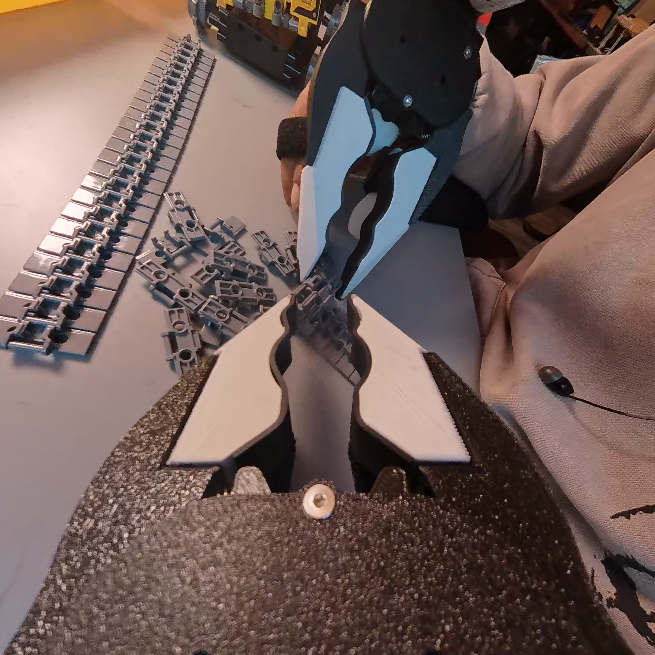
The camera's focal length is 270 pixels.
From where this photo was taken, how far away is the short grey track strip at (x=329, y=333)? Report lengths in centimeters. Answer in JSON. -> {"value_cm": 18.7}
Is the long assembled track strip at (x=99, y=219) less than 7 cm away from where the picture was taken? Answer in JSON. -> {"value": false}
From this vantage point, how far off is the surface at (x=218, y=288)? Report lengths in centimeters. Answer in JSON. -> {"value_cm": 15.3}
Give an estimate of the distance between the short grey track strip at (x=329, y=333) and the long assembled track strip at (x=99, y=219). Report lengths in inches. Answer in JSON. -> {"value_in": 5.8}
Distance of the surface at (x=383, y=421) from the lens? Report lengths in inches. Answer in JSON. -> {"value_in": 2.8}
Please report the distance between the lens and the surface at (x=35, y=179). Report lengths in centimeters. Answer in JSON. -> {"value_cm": 15.1}
